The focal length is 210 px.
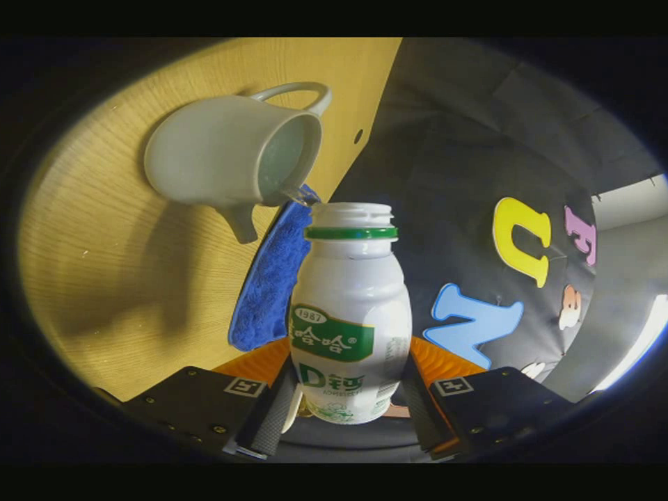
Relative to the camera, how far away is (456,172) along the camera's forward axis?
544mm

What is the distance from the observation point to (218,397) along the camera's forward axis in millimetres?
56

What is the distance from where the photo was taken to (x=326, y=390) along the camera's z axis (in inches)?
3.62

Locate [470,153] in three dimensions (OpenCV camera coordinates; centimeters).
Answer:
(46.7, -39.7, 51.7)

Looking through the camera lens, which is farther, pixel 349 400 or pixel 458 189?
pixel 458 189

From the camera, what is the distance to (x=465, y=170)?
1.758 feet

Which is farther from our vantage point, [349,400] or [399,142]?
[399,142]

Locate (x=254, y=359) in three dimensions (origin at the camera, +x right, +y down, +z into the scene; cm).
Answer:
(-4.9, 7.3, 10.3)

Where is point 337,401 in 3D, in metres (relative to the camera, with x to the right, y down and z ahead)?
(0.002, 0.099, 0.092)

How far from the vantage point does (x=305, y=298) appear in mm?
89

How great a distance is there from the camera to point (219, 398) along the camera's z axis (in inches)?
2.19

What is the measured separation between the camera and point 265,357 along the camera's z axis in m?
0.106

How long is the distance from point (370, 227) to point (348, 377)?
0.273 feet

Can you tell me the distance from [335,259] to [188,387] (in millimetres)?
103

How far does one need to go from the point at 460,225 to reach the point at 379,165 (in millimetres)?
314

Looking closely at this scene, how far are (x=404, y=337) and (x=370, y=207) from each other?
7.3 centimetres

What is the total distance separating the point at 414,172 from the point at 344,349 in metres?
0.632

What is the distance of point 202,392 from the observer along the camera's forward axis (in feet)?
0.185

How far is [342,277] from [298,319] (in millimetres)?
30

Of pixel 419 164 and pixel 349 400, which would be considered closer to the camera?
pixel 349 400

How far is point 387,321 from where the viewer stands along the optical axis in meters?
0.086
